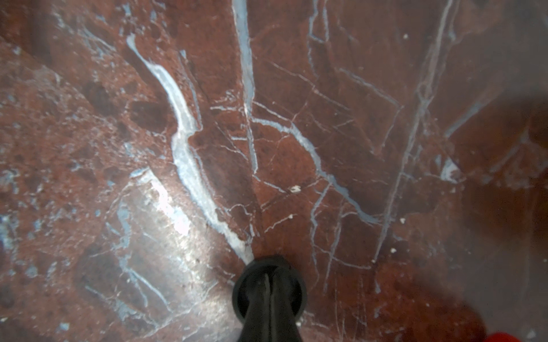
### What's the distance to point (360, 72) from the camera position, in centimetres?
9.1 centimetres

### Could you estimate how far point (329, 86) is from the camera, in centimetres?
9.0 centimetres

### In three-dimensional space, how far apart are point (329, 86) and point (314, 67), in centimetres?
1.1 centimetres

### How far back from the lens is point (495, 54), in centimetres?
9.3 centimetres

